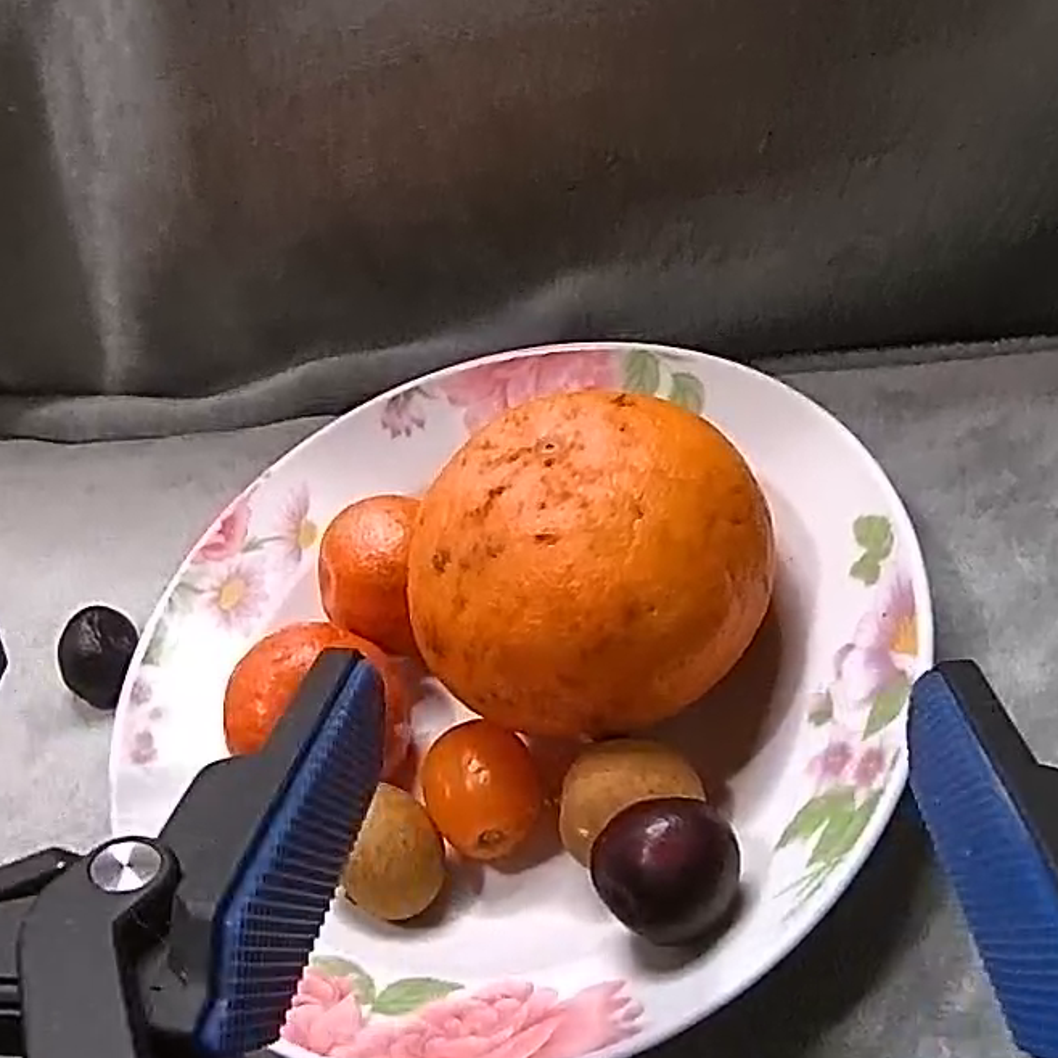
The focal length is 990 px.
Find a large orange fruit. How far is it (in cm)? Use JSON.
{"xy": [592, 545], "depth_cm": 16.3}
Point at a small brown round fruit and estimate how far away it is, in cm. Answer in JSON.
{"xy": [618, 770], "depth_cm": 16.4}
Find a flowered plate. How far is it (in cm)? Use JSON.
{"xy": [512, 989], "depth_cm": 14.8}
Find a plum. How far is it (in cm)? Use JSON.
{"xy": [663, 865], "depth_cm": 14.0}
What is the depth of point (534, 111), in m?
0.237
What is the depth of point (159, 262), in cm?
28.7
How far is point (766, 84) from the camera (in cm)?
22.4
